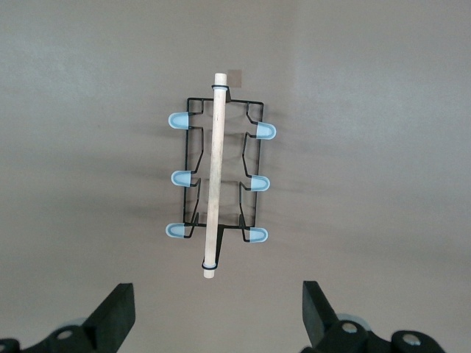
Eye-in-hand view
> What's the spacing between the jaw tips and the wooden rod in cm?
18.8
